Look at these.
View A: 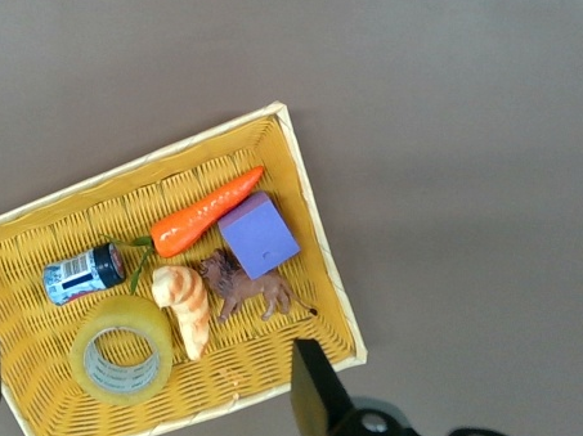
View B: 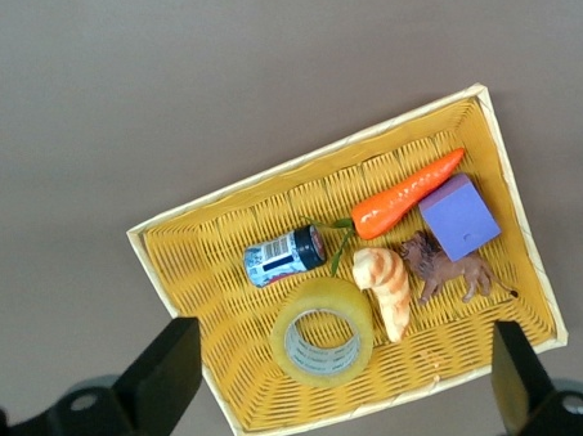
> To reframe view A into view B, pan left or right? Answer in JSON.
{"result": "left"}
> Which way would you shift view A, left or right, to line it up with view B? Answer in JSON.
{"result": "right"}
